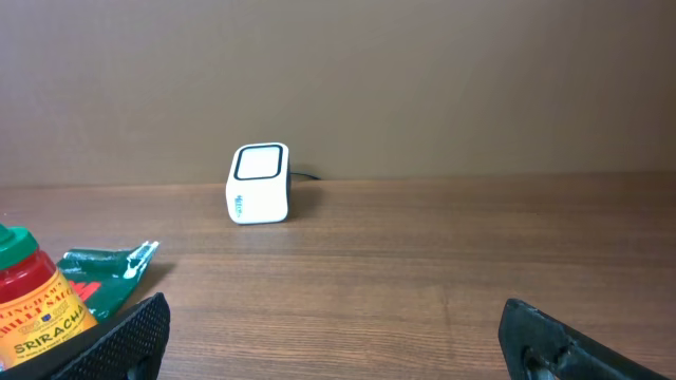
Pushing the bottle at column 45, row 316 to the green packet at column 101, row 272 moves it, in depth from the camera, farther
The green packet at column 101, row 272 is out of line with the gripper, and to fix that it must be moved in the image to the right.
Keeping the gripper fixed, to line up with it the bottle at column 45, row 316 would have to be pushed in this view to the right.
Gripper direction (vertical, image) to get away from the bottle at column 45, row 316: up.
